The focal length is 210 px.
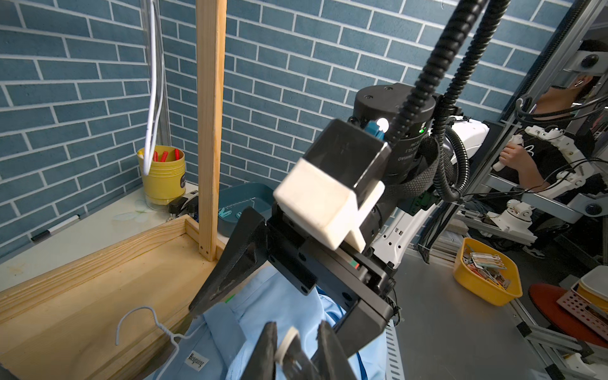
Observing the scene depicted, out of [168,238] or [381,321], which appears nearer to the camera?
[381,321]

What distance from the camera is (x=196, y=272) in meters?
0.495

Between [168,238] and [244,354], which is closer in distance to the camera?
[244,354]

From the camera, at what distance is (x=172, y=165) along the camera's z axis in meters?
0.585

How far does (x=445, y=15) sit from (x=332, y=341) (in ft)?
2.368

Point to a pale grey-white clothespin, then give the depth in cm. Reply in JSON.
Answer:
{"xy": [286, 340], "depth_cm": 7.7}

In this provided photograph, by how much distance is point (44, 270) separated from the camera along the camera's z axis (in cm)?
43.2

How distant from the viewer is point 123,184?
2.254ft

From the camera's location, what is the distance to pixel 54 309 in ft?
1.226

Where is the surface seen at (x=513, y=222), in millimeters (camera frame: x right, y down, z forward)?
(1091, 89, 1075)

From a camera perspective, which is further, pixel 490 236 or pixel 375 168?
pixel 490 236

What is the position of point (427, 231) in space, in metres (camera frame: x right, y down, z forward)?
(0.472, 0.097, 0.768)

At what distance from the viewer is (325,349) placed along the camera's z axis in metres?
0.072

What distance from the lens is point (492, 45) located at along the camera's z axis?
1.712ft

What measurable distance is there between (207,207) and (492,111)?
778mm

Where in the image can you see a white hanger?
[167, 331]

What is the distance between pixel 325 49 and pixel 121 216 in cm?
70.8

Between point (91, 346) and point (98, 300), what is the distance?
0.268 feet

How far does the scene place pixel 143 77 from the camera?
0.670 m
